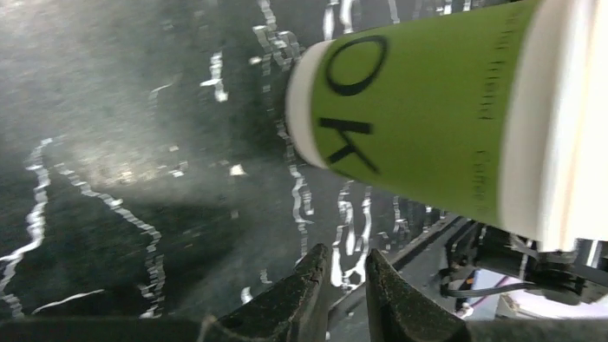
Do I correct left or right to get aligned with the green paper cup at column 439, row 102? right
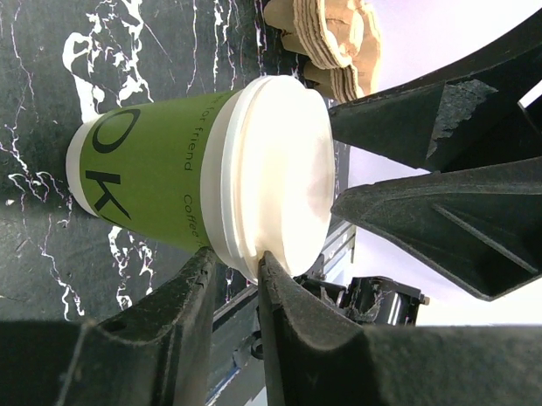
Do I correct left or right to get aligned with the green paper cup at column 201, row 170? left
